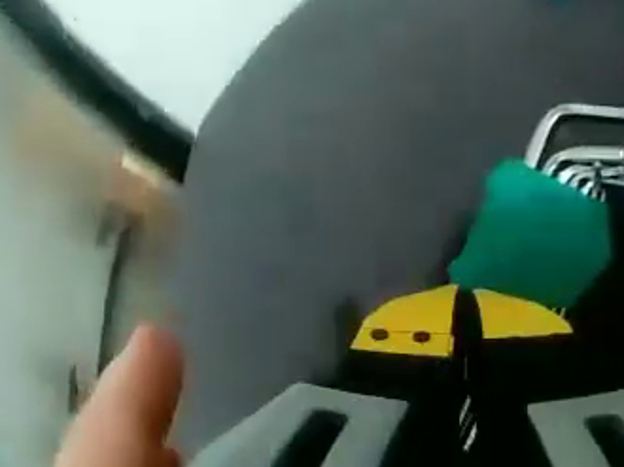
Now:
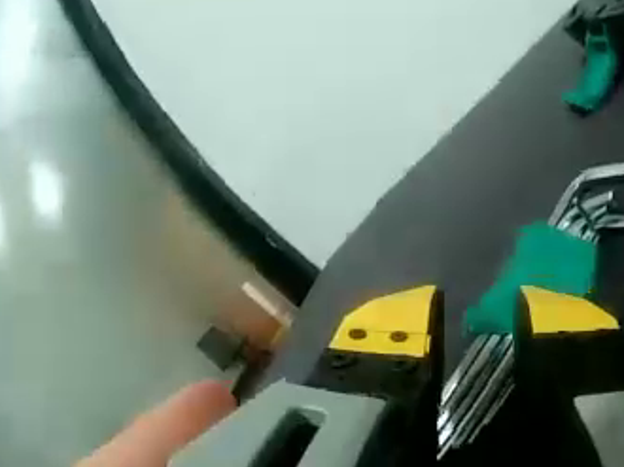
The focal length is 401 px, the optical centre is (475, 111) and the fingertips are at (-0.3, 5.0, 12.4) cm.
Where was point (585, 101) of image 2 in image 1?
out of view
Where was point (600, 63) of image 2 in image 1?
out of view
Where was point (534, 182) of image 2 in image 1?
[492, 70]
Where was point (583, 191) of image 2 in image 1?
[562, 121]
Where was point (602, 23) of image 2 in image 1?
out of view
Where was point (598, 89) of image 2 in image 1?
out of view
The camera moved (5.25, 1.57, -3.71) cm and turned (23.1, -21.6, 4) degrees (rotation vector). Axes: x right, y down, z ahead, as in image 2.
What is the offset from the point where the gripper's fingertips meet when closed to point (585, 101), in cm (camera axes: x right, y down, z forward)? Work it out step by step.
In image 1: out of view, so can't triangulate
Depth by eye ≈ 22.8 cm
Right of the camera = (x - centre x) × depth / focal length = (585 - 475) × 22.8 / 401 = 6.3 cm
Down from the camera = (y - centre y) × depth / focal length = (101 - 111) × 22.8 / 401 = -0.6 cm
From the fingertips = (right, down, depth) - fingertips = (6.3, -0.6, 22.8) - (-0.3, 5.0, 12.4) = (6.6, -5.6, 10.4) cm
If I closed now, would that point be between the fingertips? no
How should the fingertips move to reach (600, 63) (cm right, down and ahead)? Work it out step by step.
In image 1: out of view, so can't triangulate
Depth by eye ≈ 24.1 cm
Right of the camera ≈ 7.8 cm
Down from the camera ≈ -3.0 cm
From the fingertips = (right, down, depth) - fingertips = (7.8, -3.0, 24.1) - (-0.3, 5.0, 12.4) = (8.1, -8.0, 11.7) cm
If I closed now, would that point be between the fingertips? no
